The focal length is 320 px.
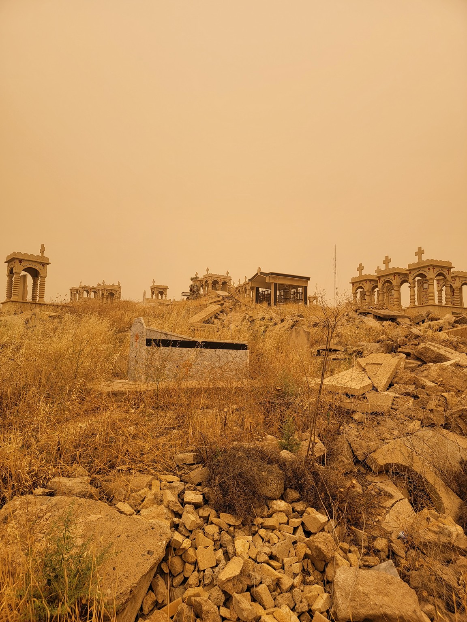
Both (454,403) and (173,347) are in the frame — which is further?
(173,347)

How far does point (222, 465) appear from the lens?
2.99m

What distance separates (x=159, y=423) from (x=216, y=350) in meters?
2.28

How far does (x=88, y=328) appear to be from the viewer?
7477 millimetres

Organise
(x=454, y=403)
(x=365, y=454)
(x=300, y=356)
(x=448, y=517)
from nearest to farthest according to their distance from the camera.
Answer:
(x=448, y=517) < (x=365, y=454) < (x=454, y=403) < (x=300, y=356)

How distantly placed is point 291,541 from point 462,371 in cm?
440

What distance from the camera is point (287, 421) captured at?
3.93 metres

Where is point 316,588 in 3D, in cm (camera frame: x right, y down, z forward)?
(57, 191, 220)

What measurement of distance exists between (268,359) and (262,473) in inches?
136

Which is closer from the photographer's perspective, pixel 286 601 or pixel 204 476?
pixel 286 601

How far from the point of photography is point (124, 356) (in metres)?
6.46

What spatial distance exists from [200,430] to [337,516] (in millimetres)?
1605

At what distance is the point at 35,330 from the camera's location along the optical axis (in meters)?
6.61

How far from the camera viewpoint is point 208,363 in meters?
5.88

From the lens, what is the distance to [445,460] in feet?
10.9

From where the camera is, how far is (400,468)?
3.33 meters

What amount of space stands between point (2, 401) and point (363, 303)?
51.7 ft

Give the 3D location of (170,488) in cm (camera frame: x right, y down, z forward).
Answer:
(-57, 160, 287)

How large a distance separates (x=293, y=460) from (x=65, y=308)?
46.0ft

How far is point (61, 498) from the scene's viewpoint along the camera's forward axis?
2.47m

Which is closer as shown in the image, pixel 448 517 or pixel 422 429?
pixel 448 517

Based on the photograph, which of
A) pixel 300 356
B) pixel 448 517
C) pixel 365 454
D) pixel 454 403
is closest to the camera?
pixel 448 517

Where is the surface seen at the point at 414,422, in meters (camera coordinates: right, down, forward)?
(2.30, 1.42, 4.06)
